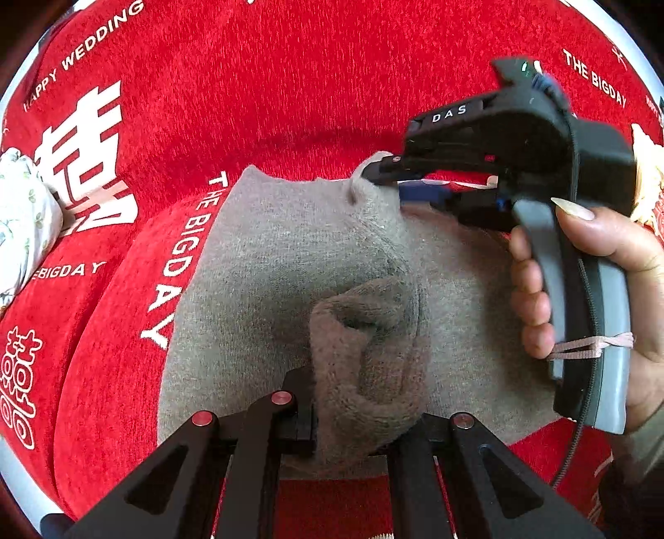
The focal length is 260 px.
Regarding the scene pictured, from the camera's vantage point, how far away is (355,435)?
0.214 ft

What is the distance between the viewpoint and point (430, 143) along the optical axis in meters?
0.113

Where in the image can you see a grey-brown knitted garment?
(265,265)

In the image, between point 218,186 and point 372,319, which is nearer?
point 372,319

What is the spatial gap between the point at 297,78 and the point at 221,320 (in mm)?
289

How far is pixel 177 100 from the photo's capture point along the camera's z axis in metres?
0.236

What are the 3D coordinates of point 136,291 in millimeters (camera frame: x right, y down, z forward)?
(-199, 9, 201)

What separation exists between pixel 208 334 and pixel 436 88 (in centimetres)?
35.1

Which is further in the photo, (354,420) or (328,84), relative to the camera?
(328,84)

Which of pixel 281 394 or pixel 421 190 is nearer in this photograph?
pixel 281 394

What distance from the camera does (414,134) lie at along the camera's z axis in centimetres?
11.2

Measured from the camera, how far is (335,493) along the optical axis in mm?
96

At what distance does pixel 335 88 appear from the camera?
241 mm

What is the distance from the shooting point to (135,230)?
12.84 inches

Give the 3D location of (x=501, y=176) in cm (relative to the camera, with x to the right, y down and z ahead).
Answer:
(8.9, -5.6, 10.6)

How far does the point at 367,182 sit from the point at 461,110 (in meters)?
0.087

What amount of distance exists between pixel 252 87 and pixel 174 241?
0.696 ft

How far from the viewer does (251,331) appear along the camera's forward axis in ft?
0.376

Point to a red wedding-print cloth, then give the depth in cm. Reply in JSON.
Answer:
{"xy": [249, 83], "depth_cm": 23.2}
